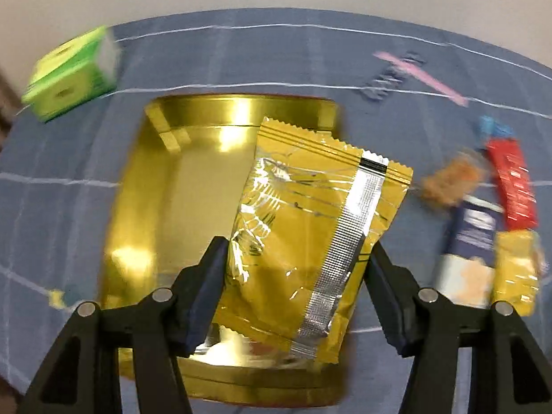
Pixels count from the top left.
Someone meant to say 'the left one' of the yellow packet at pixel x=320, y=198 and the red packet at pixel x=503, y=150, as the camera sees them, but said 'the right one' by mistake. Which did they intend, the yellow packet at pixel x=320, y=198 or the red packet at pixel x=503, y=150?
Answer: the yellow packet
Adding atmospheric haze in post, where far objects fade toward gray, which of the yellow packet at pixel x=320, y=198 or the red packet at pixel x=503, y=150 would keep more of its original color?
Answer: the yellow packet
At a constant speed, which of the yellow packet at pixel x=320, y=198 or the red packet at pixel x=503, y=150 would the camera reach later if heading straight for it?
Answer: the red packet
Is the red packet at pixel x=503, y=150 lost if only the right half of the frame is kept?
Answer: no
